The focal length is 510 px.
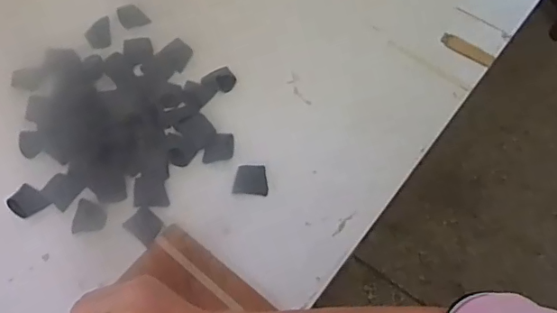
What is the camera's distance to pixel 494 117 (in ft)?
5.307

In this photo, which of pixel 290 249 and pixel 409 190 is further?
pixel 409 190

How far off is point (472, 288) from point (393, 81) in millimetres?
877

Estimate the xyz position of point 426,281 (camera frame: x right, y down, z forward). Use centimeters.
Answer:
(39.6, 33.7, 138.8)

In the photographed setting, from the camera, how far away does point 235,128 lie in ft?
2.192

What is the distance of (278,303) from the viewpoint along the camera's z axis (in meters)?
0.569

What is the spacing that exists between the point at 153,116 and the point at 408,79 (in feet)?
1.151

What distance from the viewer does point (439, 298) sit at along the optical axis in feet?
4.496

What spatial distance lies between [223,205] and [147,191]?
95 mm

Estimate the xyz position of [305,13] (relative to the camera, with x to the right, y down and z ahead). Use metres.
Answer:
(0.038, -0.208, 0.765)

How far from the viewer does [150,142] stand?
2.104ft

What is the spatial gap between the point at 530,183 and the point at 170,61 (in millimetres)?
1256

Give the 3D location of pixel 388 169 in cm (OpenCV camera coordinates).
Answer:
(13.8, 1.6, 65.7)

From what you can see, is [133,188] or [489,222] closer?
[133,188]

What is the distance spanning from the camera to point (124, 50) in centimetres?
70.7

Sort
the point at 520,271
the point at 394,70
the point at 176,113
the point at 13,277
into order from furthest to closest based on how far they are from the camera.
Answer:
the point at 520,271, the point at 394,70, the point at 176,113, the point at 13,277

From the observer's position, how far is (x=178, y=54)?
715 millimetres

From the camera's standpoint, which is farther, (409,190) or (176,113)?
(409,190)

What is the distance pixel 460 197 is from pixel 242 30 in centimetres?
94.9

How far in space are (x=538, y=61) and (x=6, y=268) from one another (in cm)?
161.2

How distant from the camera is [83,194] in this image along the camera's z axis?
61.7cm

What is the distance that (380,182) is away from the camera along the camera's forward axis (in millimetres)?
648

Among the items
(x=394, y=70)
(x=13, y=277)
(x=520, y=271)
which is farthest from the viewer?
(x=520, y=271)
